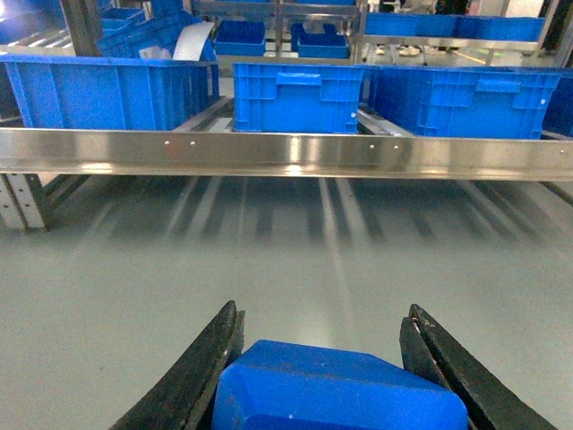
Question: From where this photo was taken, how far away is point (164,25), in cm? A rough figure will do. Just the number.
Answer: 121

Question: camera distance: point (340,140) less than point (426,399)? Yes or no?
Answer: no

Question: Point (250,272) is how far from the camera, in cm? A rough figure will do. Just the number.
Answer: 99

